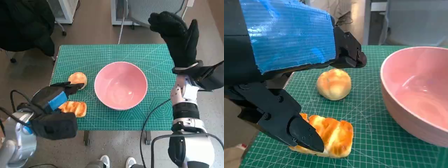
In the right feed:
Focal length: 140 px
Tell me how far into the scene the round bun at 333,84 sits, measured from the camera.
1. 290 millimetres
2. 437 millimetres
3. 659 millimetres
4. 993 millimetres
1
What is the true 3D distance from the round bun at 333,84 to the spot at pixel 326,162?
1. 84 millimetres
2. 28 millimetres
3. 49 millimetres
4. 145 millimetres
4
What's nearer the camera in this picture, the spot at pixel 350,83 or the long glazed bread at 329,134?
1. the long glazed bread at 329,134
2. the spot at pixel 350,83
1
